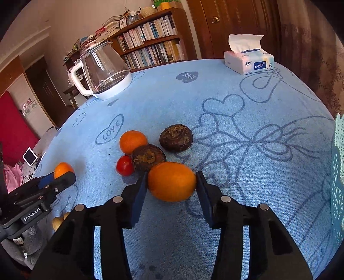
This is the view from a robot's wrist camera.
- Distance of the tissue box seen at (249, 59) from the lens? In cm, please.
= 23.5
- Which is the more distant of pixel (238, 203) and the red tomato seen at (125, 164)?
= red tomato seen at (125, 164)
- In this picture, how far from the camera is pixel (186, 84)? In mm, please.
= 292
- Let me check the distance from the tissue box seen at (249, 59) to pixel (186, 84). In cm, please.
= 17.9
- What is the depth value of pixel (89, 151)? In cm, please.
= 22.8
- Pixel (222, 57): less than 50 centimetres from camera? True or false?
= false
